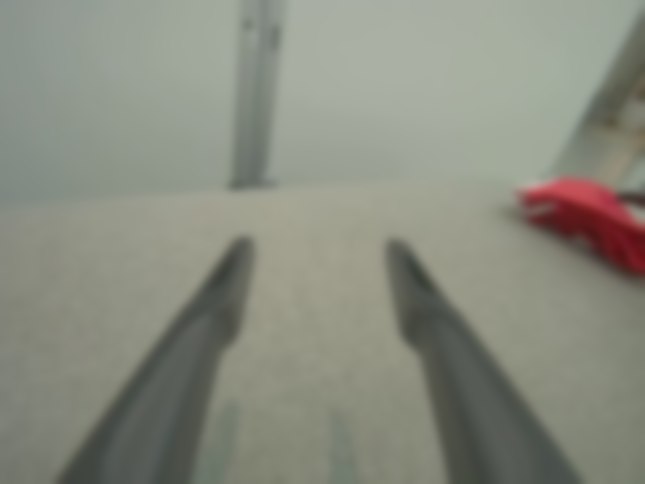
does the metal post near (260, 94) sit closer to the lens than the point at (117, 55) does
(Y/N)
N
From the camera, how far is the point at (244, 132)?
58.8 centimetres
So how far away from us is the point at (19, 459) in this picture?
11.0 centimetres
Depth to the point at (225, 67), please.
50.7 centimetres
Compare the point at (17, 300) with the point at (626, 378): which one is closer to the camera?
The point at (17, 300)
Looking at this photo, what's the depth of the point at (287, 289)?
21.1 centimetres
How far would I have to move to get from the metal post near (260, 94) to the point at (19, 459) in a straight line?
57.0 centimetres
